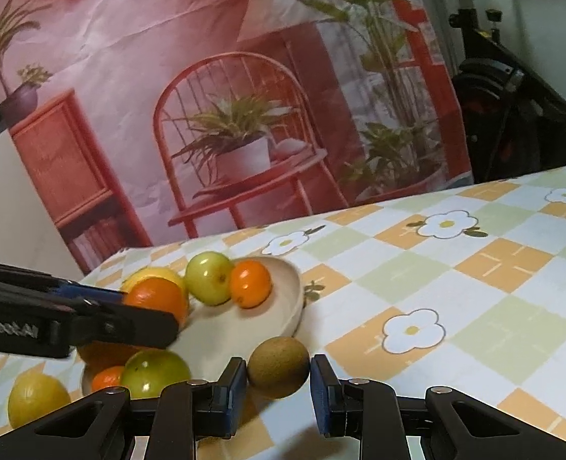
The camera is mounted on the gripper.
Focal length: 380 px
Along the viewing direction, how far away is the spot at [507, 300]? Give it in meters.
0.199 meters
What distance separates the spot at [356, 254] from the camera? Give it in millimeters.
337 millimeters
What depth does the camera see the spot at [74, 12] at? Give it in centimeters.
74.9 centimeters
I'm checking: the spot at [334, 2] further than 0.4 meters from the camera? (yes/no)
yes
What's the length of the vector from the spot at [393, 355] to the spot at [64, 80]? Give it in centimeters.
96.0 centimeters
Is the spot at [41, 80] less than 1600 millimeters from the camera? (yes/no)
yes
